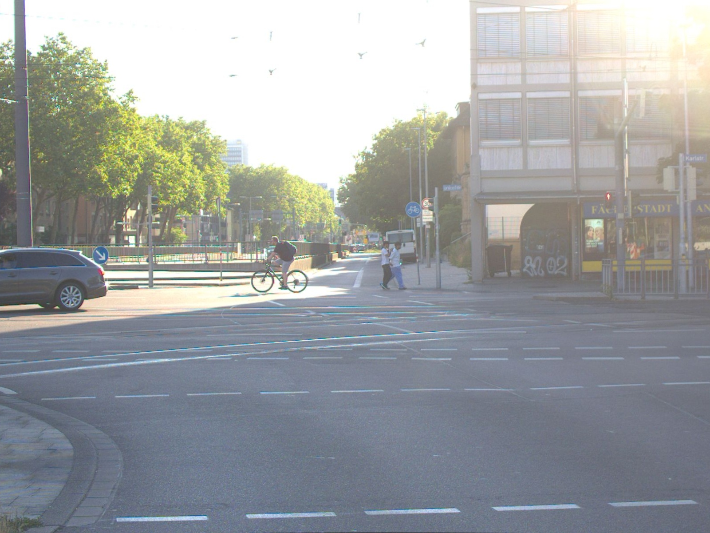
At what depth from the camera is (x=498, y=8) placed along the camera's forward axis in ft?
181

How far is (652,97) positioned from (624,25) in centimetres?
277

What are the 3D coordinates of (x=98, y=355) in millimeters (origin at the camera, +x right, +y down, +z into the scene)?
(-3404, 1170, 20245)

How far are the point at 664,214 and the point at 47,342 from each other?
3366 cm

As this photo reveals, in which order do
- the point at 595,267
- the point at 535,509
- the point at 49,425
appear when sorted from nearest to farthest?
the point at 535,509 → the point at 49,425 → the point at 595,267

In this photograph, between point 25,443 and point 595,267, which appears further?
point 595,267

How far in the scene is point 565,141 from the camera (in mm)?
54992

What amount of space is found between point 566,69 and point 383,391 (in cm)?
4125

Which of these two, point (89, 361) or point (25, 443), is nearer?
point (25, 443)

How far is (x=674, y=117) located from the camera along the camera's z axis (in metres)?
54.5

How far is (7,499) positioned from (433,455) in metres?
3.22

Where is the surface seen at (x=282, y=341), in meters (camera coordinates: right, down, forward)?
(-1.09, 1.12, 22.85)

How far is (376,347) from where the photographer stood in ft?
68.7

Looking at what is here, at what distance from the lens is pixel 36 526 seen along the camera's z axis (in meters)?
7.89

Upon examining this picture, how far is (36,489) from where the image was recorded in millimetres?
9316

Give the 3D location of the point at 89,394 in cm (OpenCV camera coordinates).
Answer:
(-262, 126, 1507)

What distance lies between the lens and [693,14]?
178ft

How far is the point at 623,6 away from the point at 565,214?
8.86 metres

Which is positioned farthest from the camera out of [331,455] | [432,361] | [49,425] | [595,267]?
[595,267]

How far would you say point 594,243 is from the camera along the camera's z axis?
5493 cm

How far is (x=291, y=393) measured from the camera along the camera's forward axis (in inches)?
598

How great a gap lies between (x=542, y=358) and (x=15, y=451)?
9.69 meters
